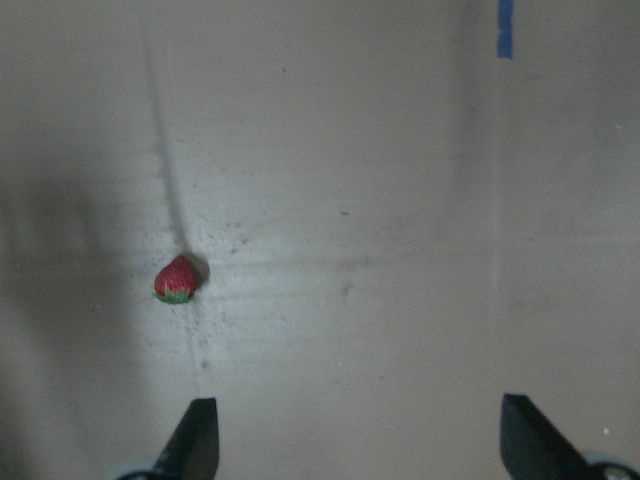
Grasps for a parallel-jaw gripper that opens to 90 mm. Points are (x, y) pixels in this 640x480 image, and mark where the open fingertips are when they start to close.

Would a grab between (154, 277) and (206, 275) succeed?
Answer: Yes

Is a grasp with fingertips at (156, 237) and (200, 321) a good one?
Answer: Yes

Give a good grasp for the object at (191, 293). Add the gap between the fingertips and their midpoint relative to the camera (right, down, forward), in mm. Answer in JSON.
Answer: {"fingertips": [[152, 278], [210, 280]], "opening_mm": 47, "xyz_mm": [-112, 31, 370]}

